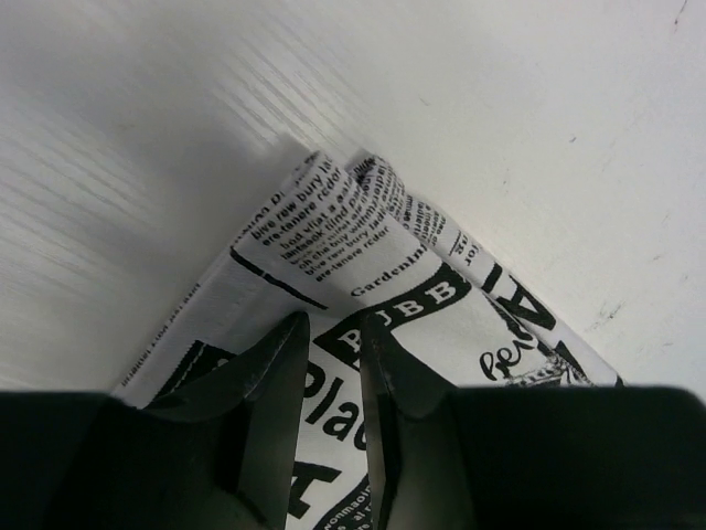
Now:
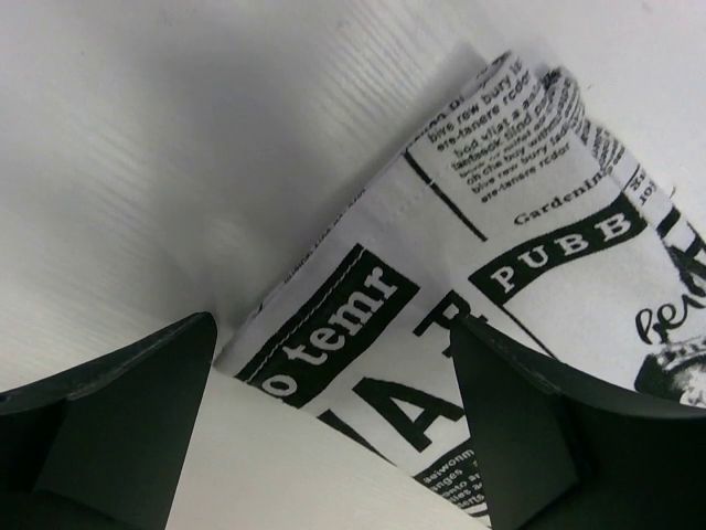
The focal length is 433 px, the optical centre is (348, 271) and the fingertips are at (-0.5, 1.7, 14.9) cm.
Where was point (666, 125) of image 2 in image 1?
[478, 195]
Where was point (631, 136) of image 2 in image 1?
[451, 205]
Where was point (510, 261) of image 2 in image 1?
[355, 324]
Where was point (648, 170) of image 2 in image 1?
[470, 234]
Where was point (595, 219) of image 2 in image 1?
[423, 287]
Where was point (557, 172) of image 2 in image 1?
[381, 251]
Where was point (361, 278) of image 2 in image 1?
[205, 372]
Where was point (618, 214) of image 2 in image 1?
[442, 282]
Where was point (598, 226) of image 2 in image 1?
[428, 293]
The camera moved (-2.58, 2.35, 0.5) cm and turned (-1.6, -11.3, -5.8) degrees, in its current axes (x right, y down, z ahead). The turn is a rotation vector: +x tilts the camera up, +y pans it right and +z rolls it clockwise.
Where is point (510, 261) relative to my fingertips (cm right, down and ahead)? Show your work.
Match in image 1: (355, 324)
Lens distortion: small
With the camera's turn undone = (355, 324) rotated by (1.6, 11.3, 5.8) degrees = (437, 318)
Disparity in x = 437 - 510 = -73 px
Pixels from centre = 437 - 348 = 89 px
Depth = (focal length * move right - pixels from centre * move ahead) / disparity = (433 * (-2.58) - 89 * 0.5) / (-73) = (-1117.14 - 44.5) / (-73) = -1161.64 / (-73) = 15.9 cm
Right of the camera = (x - centre x) * depth / focal length = (510 - 348) * 15.9 / 433 = 5.9 cm
Down from the camera = (y - centre y) * depth / focal length = (261 - 271) * 15.9 / 433 = -0.4 cm
From the fingertips = (right, down, depth) - fingertips = (5.9, -0.4, 15.9) - (-0.5, 1.7, 14.9) = (6.4, -2.1, 1.0) cm
Would the fingertips close on that exact spot? no
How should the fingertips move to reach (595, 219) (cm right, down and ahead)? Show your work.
Match in image 1: (423, 287)
Lens distortion: small
With the camera's turn undone = (423, 287) rotated by (1.6, 11.3, 5.8) degrees = (514, 288)
Disparity in x = 514 - 595 = -81 px
Pixels from centre = 514 - 348 = 166 px
Depth = (focal length * move right - pixels from centre * move ahead) / disparity = (433 * (-2.58) - 166 * 0.5) / (-81) = (-1117.14 - 83) / (-81) = -1200.14 / (-81) = 14.8 cm
Right of the camera = (x - centre x) * depth / focal length = (595 - 348) * 14.8 / 433 = 8.4 cm
Down from the camera = (y - centre y) * depth / focal length = (219 - 271) * 14.8 / 433 = -1.8 cm
From the fingertips = (right, down, depth) - fingertips = (8.4, -1.8, 14.8) - (-0.5, 1.7, 14.9) = (8.9, -3.5, -0.1) cm
Would the fingertips close on that exact spot? no
